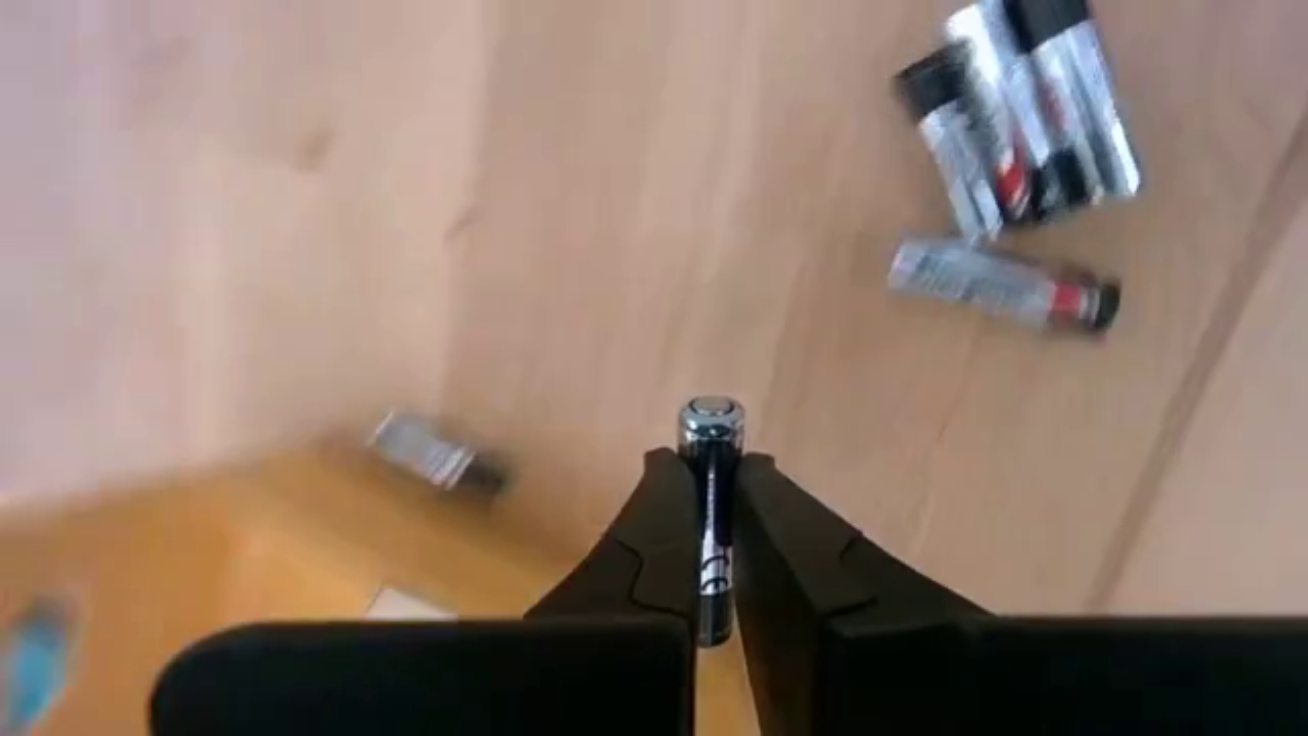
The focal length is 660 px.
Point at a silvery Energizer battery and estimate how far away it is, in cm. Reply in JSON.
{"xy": [928, 82], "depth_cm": 14.8}
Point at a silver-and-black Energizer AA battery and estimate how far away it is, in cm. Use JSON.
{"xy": [1029, 156], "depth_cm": 14.4}
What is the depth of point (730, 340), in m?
0.180
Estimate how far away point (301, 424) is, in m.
0.218
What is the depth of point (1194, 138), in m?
0.146
